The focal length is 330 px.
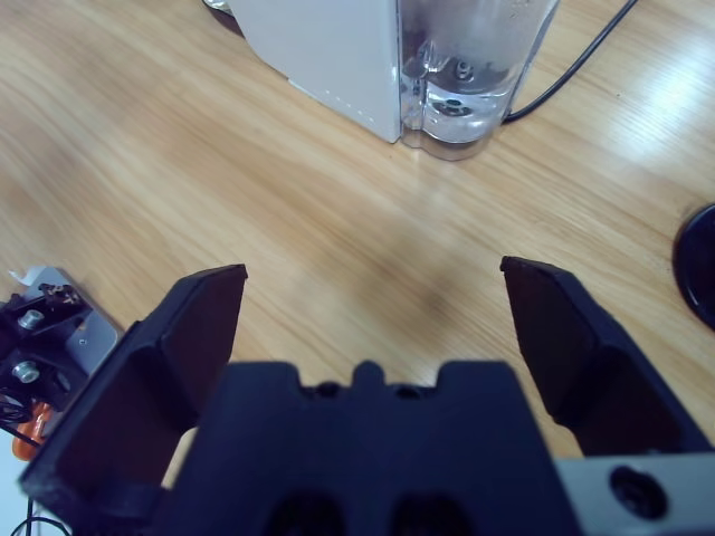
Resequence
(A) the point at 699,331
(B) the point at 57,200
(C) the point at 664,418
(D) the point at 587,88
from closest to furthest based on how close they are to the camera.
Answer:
(C) the point at 664,418, (A) the point at 699,331, (D) the point at 587,88, (B) the point at 57,200

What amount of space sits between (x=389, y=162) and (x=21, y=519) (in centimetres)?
43.6

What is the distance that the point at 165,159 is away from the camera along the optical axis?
12.38 inches

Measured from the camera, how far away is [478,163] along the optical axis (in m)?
0.279

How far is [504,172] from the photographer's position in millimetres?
275

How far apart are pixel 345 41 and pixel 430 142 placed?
0.314 ft

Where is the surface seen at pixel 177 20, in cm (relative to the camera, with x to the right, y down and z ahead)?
(-20.5, -28.4, 35.0)

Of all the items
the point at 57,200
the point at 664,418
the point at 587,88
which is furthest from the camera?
the point at 57,200

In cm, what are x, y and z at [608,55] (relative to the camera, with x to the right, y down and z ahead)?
(21.3, -20.2, 28.6)

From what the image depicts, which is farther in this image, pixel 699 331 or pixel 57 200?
pixel 57 200

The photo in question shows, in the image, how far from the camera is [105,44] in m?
0.355

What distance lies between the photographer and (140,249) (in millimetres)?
298

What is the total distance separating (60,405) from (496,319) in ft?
1.159

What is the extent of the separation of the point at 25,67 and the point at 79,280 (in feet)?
0.973

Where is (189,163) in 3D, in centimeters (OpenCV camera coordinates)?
(-16.6, -11.3, 31.0)

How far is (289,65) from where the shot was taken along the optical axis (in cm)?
28.8

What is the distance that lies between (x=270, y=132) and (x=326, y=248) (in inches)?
5.01

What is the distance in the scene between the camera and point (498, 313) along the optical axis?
0.830ft

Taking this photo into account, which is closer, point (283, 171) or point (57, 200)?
point (283, 171)

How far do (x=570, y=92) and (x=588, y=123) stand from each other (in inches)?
1.31

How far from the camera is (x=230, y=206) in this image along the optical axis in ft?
0.973

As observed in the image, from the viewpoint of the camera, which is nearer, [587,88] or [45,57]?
[587,88]

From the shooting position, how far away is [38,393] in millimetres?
254
